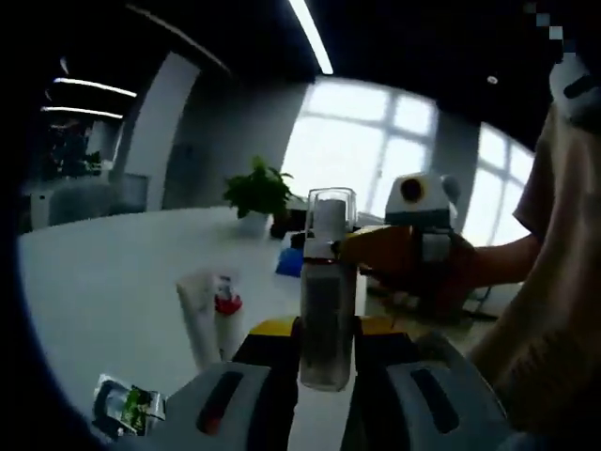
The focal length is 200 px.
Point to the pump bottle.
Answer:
(326, 310)

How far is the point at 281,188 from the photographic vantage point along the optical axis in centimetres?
94.6

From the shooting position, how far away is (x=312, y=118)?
2170 mm

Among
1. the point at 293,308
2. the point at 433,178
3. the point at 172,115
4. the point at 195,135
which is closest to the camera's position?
the point at 433,178

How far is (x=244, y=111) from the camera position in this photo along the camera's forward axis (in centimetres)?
228.1

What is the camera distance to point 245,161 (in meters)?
2.376

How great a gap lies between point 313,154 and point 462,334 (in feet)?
8.821

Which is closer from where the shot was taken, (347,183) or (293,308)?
(293,308)

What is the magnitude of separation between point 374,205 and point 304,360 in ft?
7.235

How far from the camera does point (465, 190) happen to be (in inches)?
73.26

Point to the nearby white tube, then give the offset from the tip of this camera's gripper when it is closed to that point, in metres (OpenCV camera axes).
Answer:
[199,314], offset (-0.128, 0.039, 0.049)

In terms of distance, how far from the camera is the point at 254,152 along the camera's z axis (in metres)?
2.344

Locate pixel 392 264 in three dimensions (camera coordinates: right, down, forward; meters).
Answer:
(0.038, 0.017, 0.097)

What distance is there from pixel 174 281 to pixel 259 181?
63.7cm

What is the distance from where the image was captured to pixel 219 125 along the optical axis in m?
2.349

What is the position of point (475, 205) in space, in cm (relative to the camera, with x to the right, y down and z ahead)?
(187.1, -31.3, 184.5)

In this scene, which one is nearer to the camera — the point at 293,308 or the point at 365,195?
the point at 293,308

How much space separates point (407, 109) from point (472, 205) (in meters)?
1.387

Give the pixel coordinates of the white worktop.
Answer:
[103,272]

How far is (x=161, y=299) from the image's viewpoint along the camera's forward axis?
318mm
